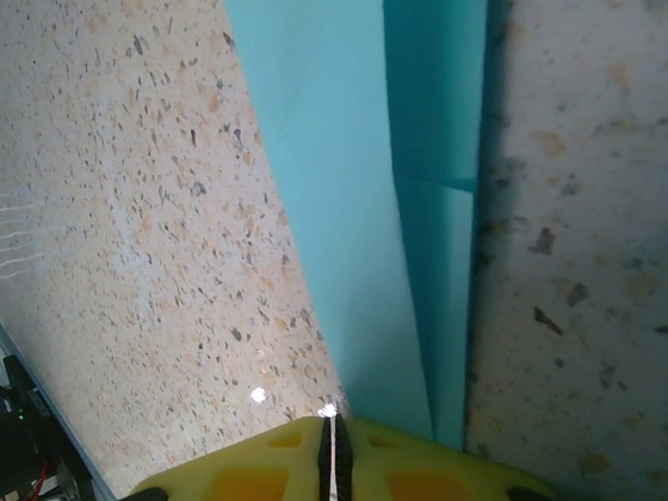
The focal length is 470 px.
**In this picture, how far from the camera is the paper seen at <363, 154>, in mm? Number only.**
68

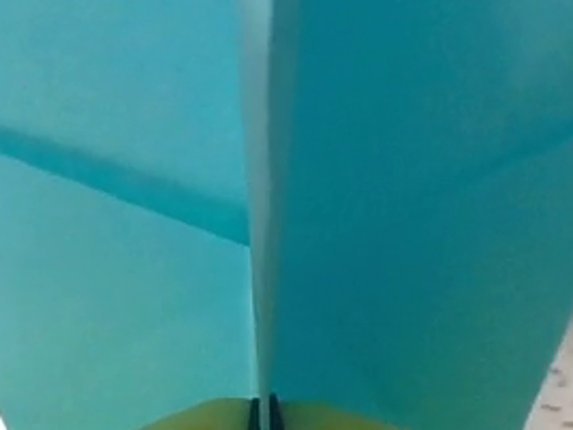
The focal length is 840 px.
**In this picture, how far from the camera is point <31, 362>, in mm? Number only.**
100

